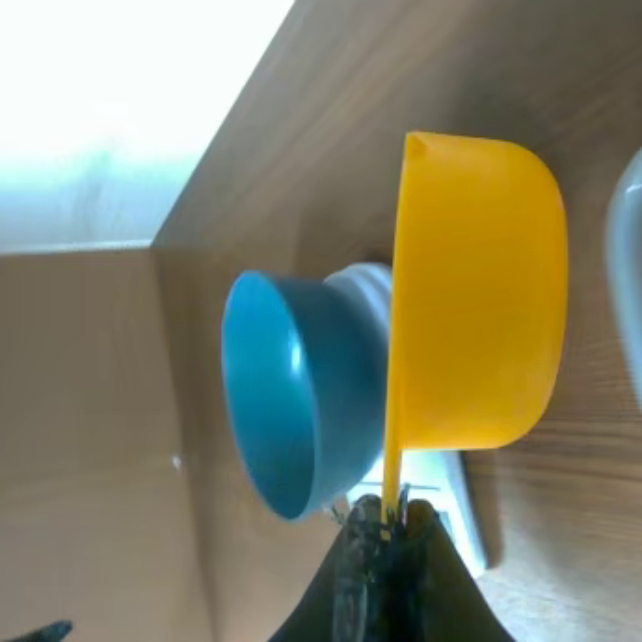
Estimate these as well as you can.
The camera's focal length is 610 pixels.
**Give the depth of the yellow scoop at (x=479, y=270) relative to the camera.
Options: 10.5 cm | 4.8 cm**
10.5 cm

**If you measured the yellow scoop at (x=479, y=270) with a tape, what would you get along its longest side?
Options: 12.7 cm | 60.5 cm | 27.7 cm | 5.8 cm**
5.8 cm

